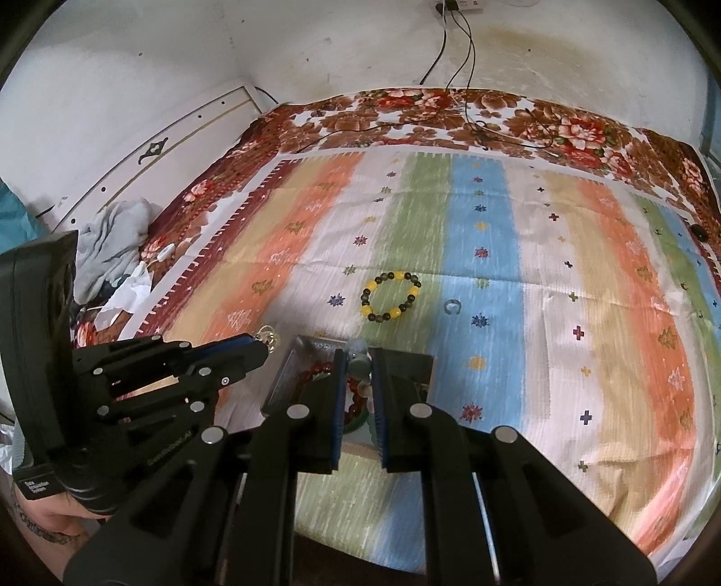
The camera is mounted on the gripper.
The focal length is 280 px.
Out of the spot at (199, 246) and the spot at (380, 103), the one further from the camera is the spot at (380, 103).
In the real scene, the spot at (408, 395) and the spot at (218, 295) are separated by 42.1 centimeters, point to point.
A straight line from the spot at (380, 103) to the spot at (540, 93) would be 62.1 centimeters long.
As the crow flies, the spot at (531, 88) to the spot at (474, 362) is 102.6 centimeters.
As far as I can tell, the spot at (218, 295) is 42.3 centimeters from the camera.
